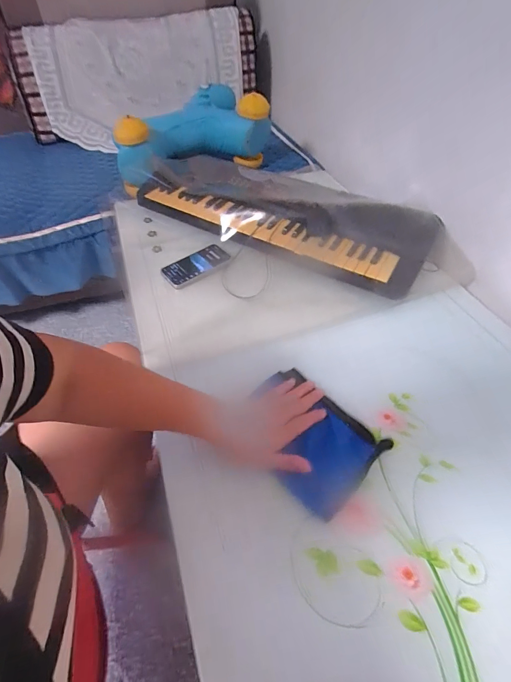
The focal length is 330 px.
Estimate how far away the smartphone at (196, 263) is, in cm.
75.9
